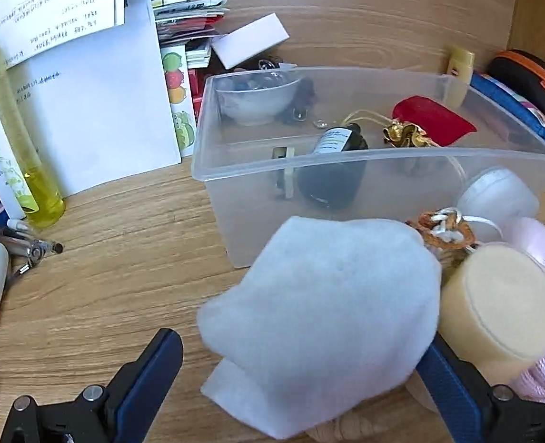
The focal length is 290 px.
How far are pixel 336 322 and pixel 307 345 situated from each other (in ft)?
0.035

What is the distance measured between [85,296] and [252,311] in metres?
0.149

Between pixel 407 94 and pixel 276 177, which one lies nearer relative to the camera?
pixel 276 177

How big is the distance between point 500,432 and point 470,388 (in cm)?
2.0

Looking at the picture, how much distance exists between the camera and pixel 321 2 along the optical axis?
29.0 centimetres

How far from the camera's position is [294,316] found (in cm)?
7.9

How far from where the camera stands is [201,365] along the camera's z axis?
13.3cm

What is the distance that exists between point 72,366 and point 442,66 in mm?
571

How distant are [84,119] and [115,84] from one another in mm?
45

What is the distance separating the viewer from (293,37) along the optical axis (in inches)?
12.54

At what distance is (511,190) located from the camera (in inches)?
5.36

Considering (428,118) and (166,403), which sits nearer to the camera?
(166,403)

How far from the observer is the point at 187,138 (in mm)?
265

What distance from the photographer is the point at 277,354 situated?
76mm

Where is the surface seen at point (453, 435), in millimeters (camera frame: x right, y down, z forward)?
(53, 62, 57)

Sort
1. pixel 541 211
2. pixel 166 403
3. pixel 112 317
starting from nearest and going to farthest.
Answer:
1. pixel 166 403
2. pixel 112 317
3. pixel 541 211

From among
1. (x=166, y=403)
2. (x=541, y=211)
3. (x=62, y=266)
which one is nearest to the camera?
(x=166, y=403)

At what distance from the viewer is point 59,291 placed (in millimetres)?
167

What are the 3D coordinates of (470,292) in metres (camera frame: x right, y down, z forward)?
(0.067, 0.023, 0.081)

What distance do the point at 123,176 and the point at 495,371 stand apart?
0.309 m

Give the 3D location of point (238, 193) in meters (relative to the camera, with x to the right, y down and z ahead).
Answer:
(-0.016, -0.013, 0.134)

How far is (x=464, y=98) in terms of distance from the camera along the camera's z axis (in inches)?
9.33
